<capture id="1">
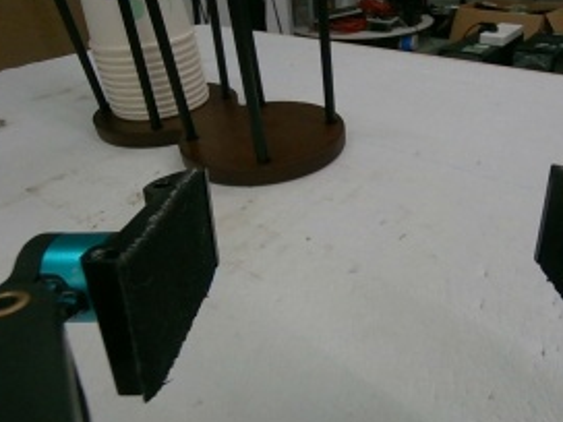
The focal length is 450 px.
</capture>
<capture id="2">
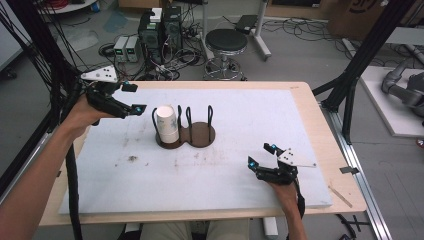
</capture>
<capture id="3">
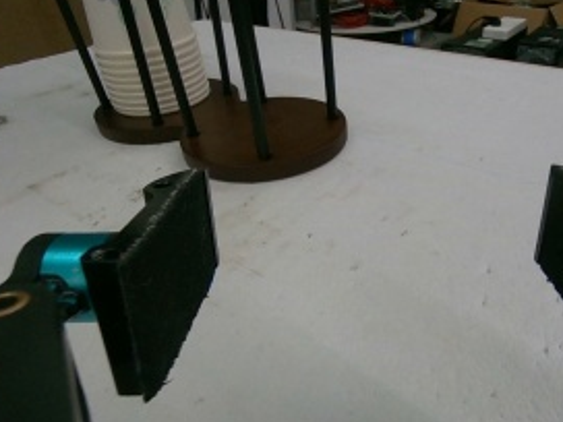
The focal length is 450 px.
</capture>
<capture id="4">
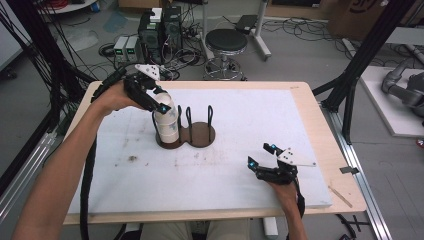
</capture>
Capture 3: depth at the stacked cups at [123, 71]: 31.8 centimetres
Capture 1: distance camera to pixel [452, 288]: 17.5 centimetres
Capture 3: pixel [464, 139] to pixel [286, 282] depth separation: 8.7 centimetres
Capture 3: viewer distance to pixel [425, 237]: 20.2 centimetres
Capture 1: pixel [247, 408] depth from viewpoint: 14.5 centimetres
